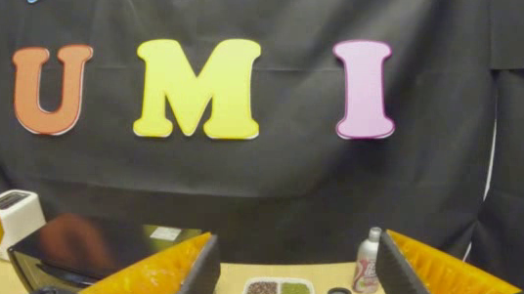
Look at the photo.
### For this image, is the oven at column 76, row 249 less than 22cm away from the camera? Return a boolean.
False

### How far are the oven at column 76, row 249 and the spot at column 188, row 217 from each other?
39.0cm

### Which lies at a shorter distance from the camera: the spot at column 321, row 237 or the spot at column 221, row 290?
The spot at column 221, row 290, I think.

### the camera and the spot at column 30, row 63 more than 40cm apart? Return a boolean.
True

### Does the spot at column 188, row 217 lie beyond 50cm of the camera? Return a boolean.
True

